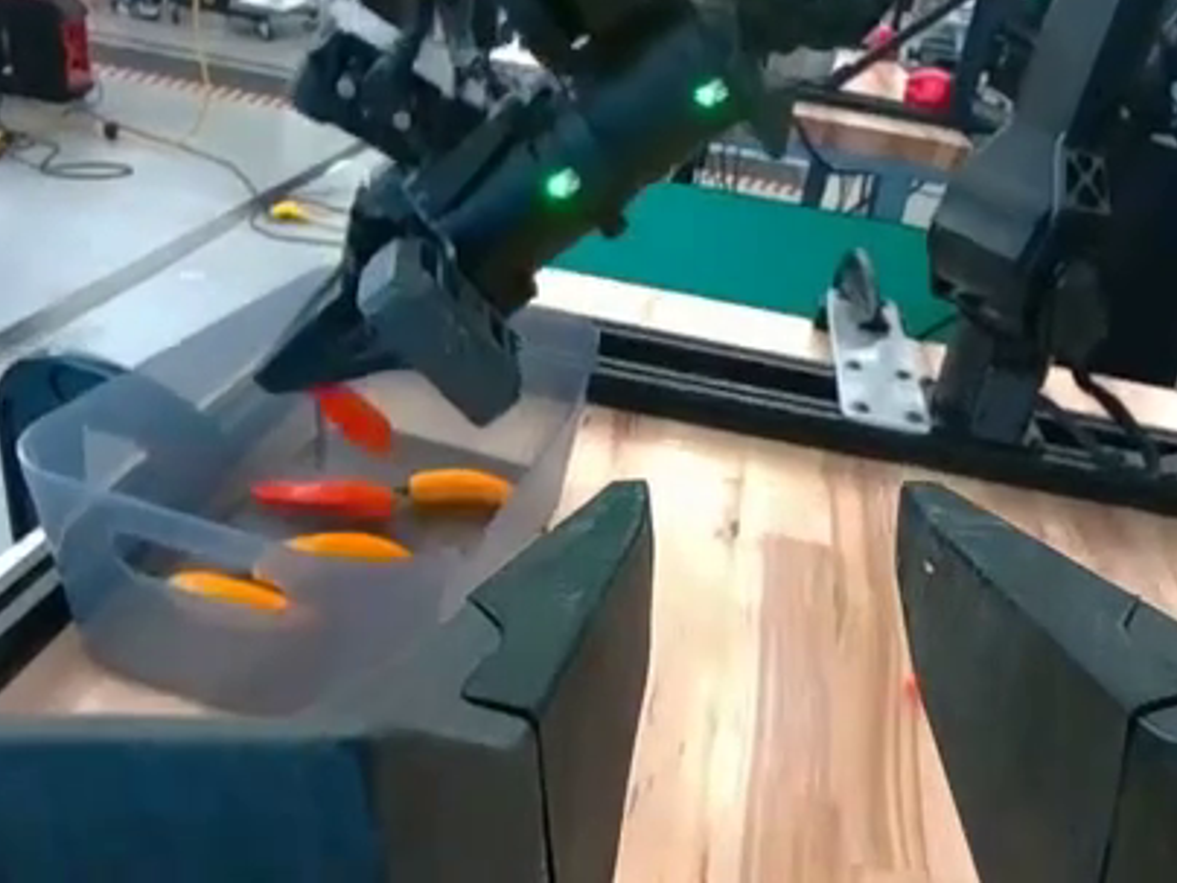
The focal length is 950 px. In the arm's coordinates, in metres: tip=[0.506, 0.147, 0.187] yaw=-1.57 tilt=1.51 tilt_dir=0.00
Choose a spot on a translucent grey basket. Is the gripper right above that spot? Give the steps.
Translucent grey basket: pixel (147, 458)
Going straight down, the gripper lands: below the picture
Gap right in the picture ≈ -0.200 m
Gap up in the picture ≈ 0.211 m
Picture right, in the arm's axes = (cos(yaw), sin(yaw)) = (cos(-1.57), sin(-1.57)) = (0.001, -1.000)
Picture up, in the arm's axes = (-sin(yaw), cos(yaw)) = (1.000, 0.001)
Move = gap right × picture right + gap up × picture up = -0.200 × (0.001, -1.000) + 0.211 × (1.000, 0.001) = (0.211, 0.200) m
Target = tip + move = (0.506, 0.147) + (0.211, 0.200) = (0.717, 0.347) m
Length of the move = √(0.211² + 0.200²) = 0.291 m
Lined up (within 0.02 m)? 0.291 ≥ 0.02, so no
